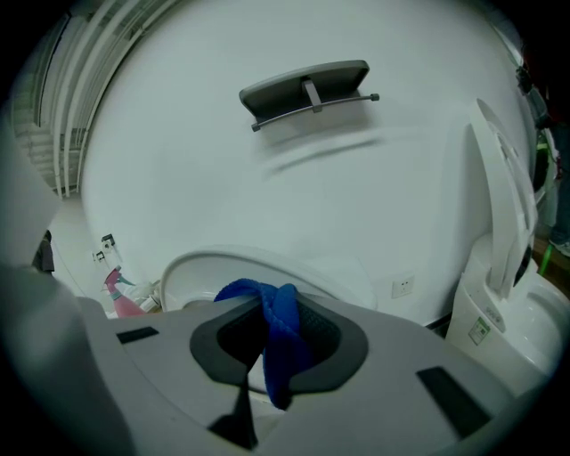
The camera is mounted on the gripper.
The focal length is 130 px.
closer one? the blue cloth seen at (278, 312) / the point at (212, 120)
blue cloth seen at (278, 312)

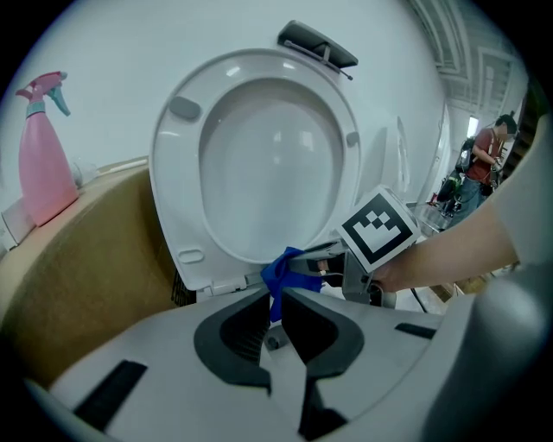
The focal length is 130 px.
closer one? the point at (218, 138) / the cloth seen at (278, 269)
point at (218, 138)

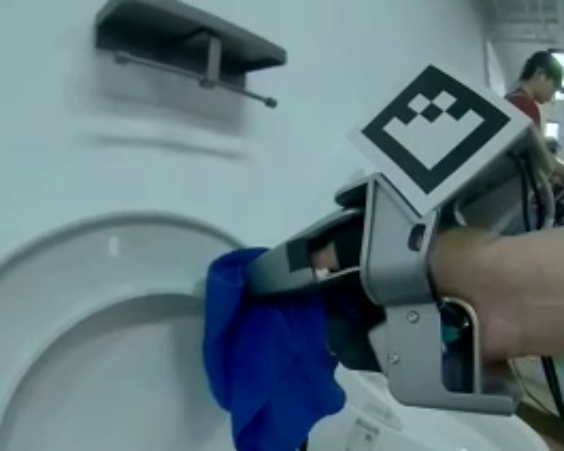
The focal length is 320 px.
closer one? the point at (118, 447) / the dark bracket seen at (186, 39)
point at (118, 447)

